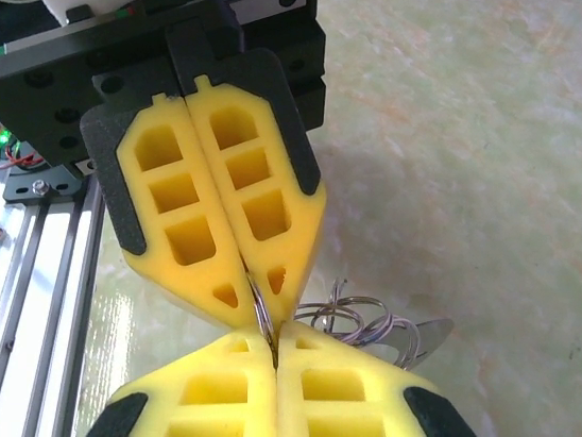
How far must I push the gripper forward so the fingertips line up with the silver key blade located at (431, 337)?
[a] 234 millimeters
[b] 145 millimeters
b
How far left/right must the TCP travel to sit in line with the silver key blade located at (431, 337)?
[a] left by 112 millimeters
[b] right by 112 millimeters
b
